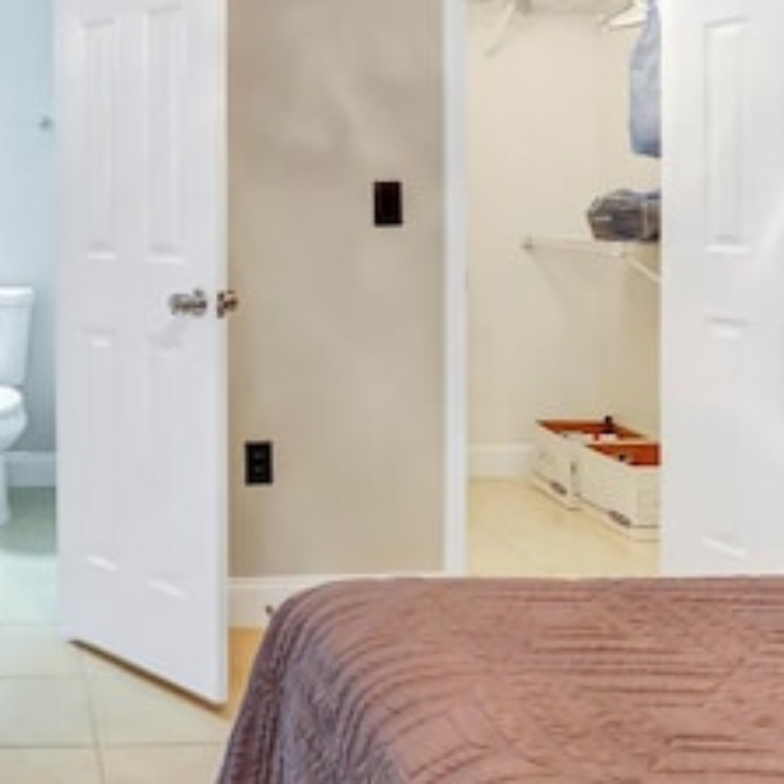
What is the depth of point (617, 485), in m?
4.352
